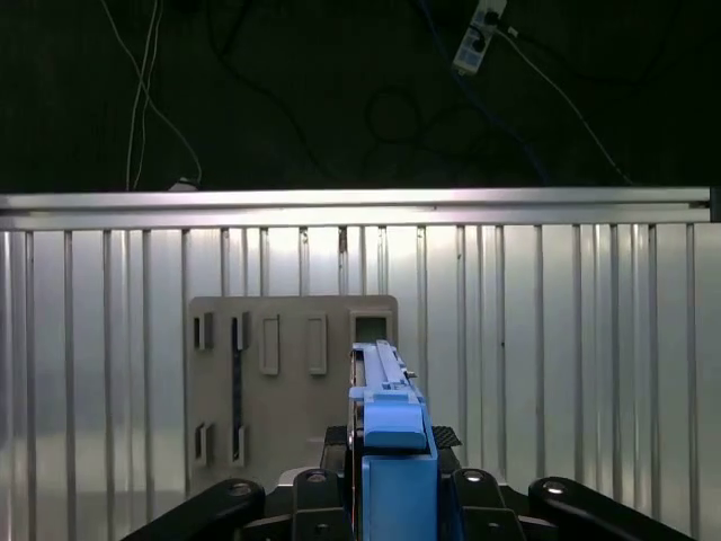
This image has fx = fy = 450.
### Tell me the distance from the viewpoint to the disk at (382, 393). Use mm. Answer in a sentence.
The depth is 143 mm.

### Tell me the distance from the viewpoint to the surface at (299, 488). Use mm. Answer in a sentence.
The depth is 114 mm.

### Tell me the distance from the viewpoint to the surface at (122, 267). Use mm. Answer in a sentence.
The depth is 445 mm.

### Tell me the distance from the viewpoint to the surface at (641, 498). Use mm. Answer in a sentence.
The depth is 446 mm.

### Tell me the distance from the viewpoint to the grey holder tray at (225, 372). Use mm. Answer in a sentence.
The depth is 437 mm.

